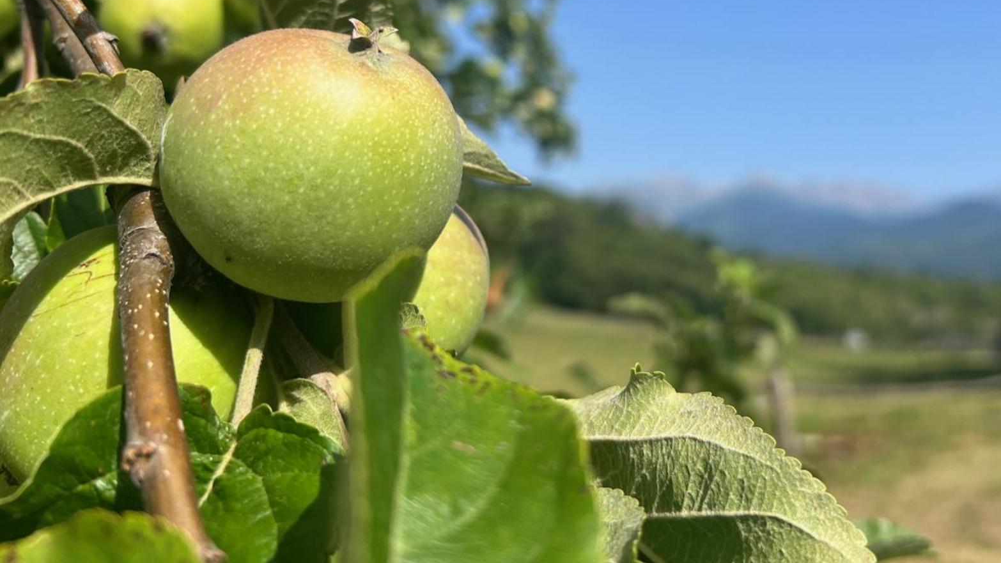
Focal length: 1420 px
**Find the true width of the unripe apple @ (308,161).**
61 millimeters

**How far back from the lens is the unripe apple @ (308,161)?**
287 millimeters

